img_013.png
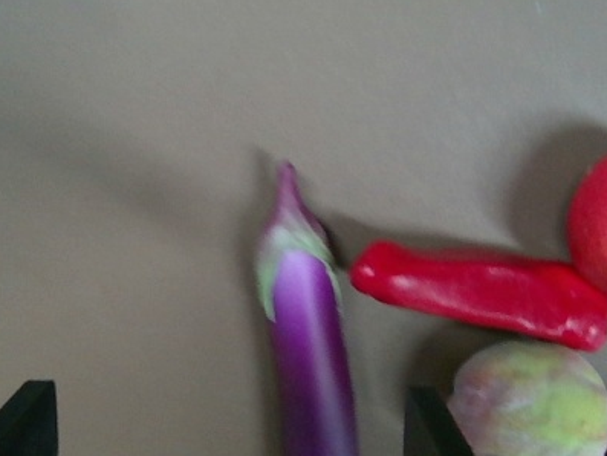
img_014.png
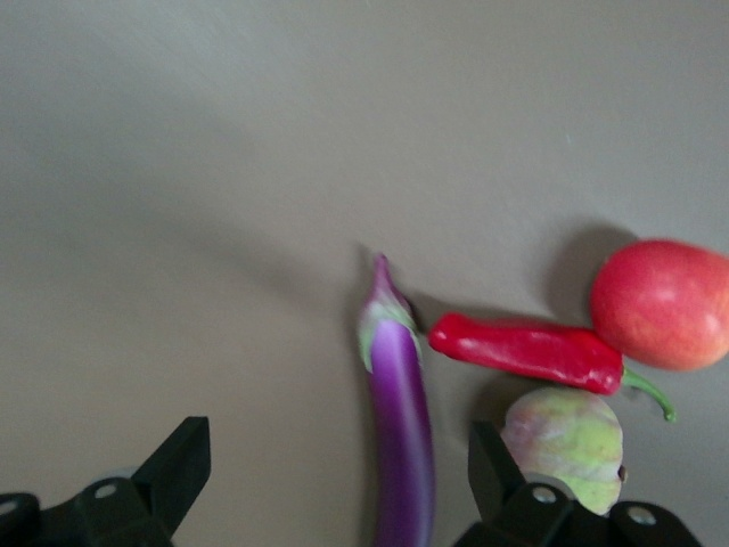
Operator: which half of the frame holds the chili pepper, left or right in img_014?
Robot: right
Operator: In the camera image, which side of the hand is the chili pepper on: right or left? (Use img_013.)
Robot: right
